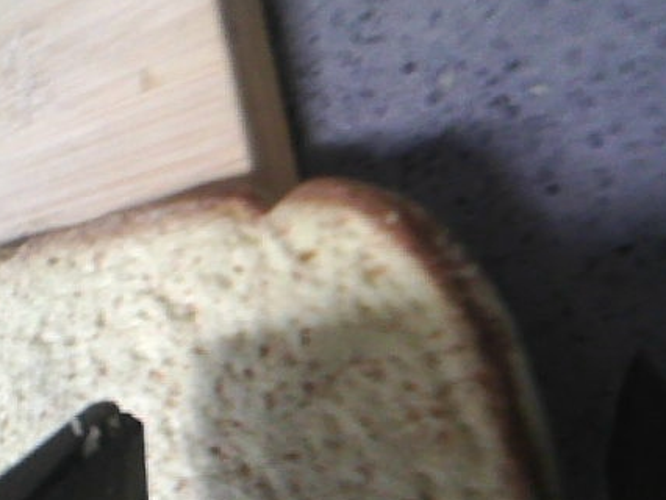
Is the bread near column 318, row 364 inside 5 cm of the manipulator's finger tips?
yes
